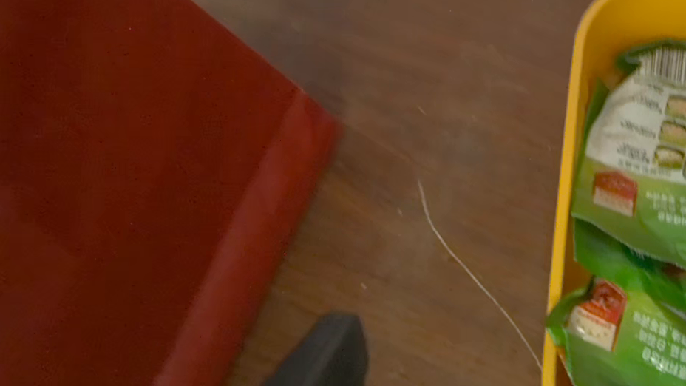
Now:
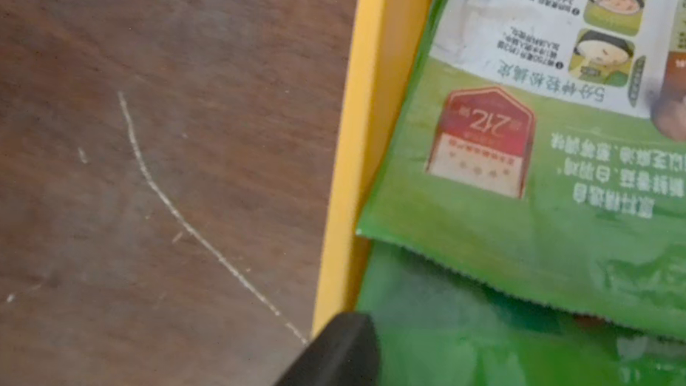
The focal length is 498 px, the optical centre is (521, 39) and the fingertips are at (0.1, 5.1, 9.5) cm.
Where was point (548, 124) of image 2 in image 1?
[644, 187]
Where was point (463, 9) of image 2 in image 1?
[598, 134]
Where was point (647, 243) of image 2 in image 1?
out of view
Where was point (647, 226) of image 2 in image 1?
out of view
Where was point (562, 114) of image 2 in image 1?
[650, 182]
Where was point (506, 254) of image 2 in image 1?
[625, 233]
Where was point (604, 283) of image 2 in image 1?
[675, 252]
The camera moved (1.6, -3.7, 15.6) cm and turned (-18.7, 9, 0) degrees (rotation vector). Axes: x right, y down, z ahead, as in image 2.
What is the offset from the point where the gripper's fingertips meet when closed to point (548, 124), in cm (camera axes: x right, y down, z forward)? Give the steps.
Match in image 1: (644, 187)
Lens distortion: small, but non-square pixels can throw off triangulation
Depth ≈ 12.2 cm
Right of the camera = (x - centre x) × depth / focal length = (548 - 521) × 12.2 / 498 = 0.7 cm
Down from the camera = (y - centre y) × depth / focal length = (124 - 39) × 12.2 / 498 = 2.1 cm
Offset = (right, down, depth) - fingertips = (0.7, 2.1, 12.2) - (0.1, 5.1, 9.5) = (0.6, -3.0, 2.7) cm
Would the fingertips close on that exact spot? no
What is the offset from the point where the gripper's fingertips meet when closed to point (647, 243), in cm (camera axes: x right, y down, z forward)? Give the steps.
Match in image 1: out of view, so can't triangulate
Depth ≈ 11.1 cm
Right of the camera ≈ 2.8 cm
Down from the camera ≈ 4.3 cm
Offset = (right, down, depth) - fingertips = (2.8, 4.3, 11.1) - (0.1, 5.1, 9.5) = (2.7, -0.8, 1.6) cm
Would the fingertips close on that exact spot? no
